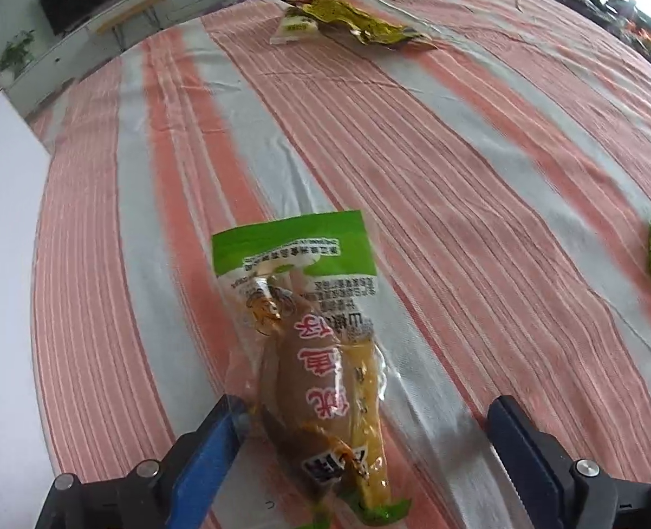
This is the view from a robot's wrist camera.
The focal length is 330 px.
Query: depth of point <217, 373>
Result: 0.121 m
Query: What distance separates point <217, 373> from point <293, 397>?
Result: 0.047 m
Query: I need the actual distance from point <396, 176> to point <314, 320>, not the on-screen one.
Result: 0.089 m
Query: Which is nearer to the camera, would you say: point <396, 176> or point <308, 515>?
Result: Point <308, 515>
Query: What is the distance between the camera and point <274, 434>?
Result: 0.088 m
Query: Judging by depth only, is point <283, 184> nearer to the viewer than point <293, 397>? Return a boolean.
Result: False
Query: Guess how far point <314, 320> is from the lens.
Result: 0.103 m
